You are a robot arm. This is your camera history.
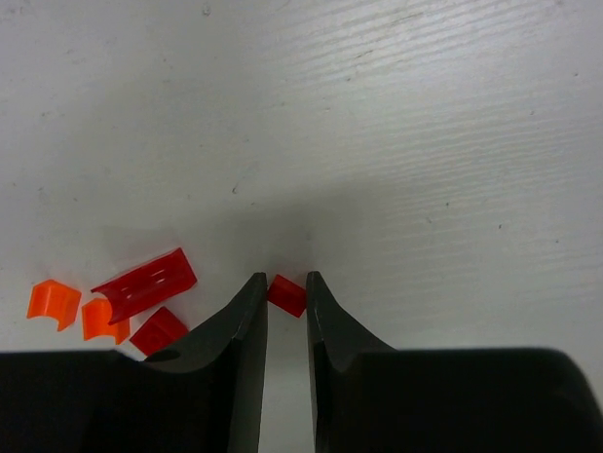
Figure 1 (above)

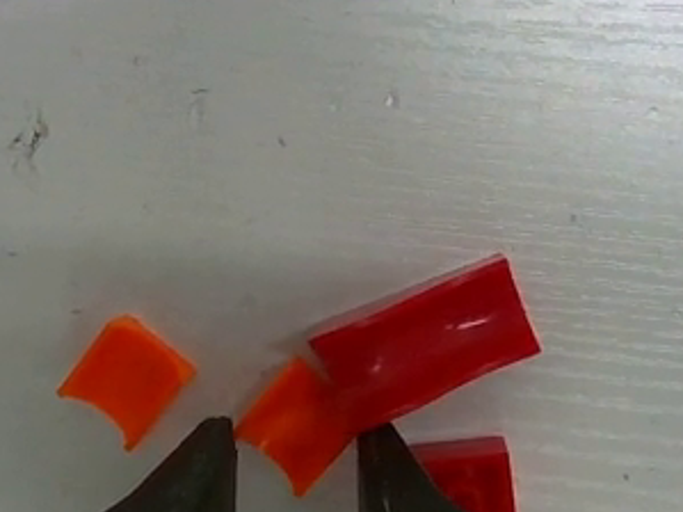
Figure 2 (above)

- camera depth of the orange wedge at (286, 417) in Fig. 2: 14.7 cm
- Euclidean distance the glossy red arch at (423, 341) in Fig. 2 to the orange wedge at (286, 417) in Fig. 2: 2.6 cm
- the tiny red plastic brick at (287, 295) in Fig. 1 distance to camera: 15.2 cm
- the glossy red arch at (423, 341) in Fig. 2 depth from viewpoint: 13.9 cm
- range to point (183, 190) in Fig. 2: 15.1 cm
